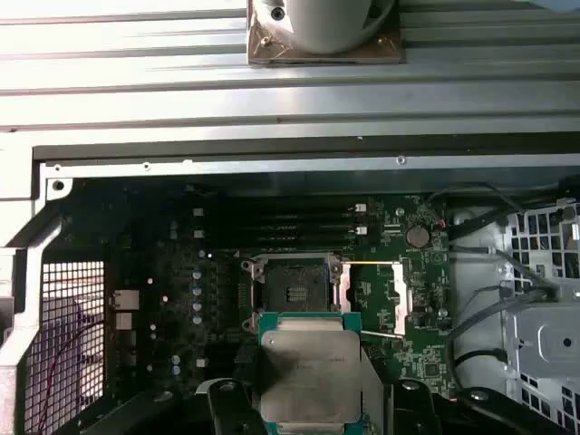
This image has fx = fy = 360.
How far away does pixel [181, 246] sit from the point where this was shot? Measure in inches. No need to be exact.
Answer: around 13 in
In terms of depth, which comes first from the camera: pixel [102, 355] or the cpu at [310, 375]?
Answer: the cpu at [310, 375]
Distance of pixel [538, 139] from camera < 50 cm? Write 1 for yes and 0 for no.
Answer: 1
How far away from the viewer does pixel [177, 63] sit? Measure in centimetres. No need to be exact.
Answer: around 38 cm
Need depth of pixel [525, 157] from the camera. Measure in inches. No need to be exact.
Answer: around 8 in
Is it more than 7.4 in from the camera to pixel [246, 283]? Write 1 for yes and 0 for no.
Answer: 1
